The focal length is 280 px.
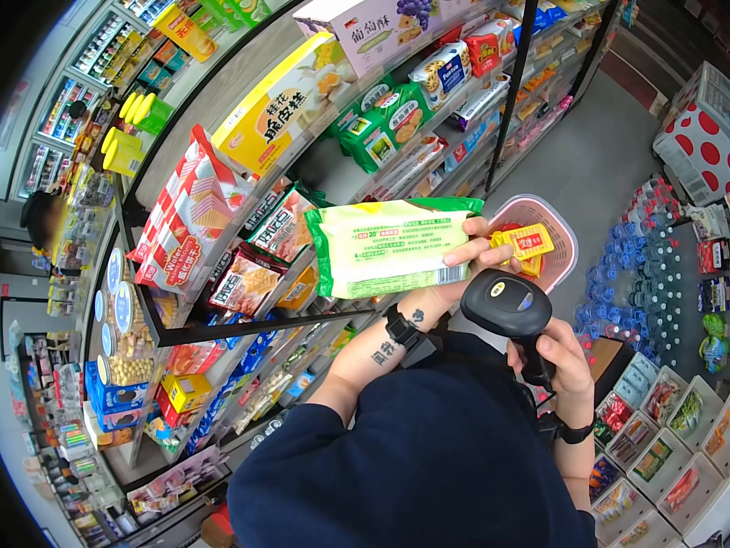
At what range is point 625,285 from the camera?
3.911 ft

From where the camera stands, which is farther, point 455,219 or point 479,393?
point 479,393

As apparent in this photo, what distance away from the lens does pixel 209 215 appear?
37.6 cm

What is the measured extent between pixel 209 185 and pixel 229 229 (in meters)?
0.09

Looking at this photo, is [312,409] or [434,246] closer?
[434,246]

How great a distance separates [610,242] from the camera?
1.17 m

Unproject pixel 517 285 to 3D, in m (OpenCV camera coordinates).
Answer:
(0.154, 0.011, 0.256)

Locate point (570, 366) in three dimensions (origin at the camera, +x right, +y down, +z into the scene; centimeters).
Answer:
(21.8, 9.8, 22.9)

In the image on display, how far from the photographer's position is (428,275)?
307 millimetres

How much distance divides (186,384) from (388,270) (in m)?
0.64

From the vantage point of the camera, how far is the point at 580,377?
23.0cm

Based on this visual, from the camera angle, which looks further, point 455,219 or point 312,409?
point 312,409

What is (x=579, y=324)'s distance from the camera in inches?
47.47

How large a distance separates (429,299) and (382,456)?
23.7 centimetres

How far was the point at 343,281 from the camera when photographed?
30.4cm

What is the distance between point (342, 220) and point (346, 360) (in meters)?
0.26

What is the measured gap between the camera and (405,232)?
0.28 meters

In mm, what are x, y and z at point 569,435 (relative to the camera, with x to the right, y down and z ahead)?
(299, 242, 282)

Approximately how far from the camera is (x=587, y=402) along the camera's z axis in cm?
25.2

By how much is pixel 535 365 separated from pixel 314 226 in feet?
1.01

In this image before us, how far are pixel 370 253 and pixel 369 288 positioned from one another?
0.04m
